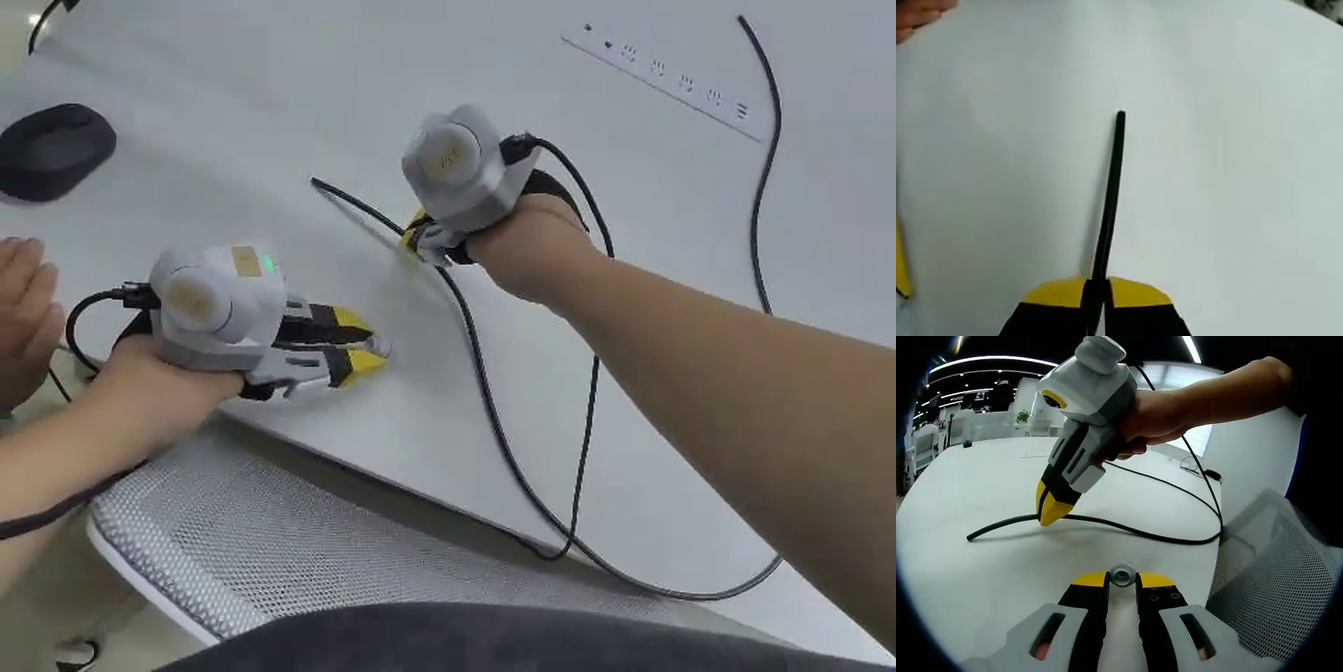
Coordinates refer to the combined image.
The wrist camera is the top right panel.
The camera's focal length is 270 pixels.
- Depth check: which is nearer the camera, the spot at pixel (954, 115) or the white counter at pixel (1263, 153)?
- The spot at pixel (954, 115)
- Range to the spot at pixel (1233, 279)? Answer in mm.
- 146 millimetres
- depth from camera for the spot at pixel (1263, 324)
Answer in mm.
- 135 millimetres
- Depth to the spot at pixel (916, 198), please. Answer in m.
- 0.134 metres
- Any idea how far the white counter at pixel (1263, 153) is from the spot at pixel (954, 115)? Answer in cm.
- 23.7 centimetres
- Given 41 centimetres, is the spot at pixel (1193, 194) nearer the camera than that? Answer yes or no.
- Yes
